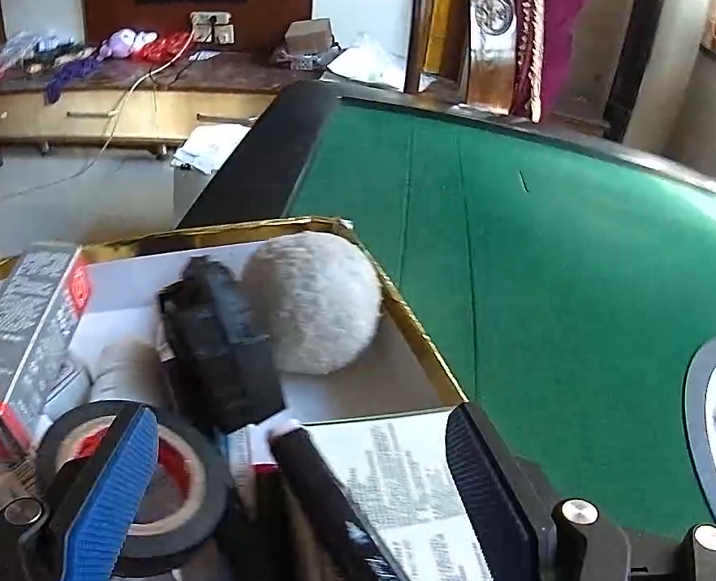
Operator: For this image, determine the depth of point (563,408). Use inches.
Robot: Around 9.9 in
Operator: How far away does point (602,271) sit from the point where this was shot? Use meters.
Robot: Around 0.352 m
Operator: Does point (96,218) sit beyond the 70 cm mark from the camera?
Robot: Yep
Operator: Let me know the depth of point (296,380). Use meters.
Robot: Around 0.223 m
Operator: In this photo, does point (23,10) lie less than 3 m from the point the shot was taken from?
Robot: Yep
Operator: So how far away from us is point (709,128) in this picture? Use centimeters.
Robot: Around 147.8 cm
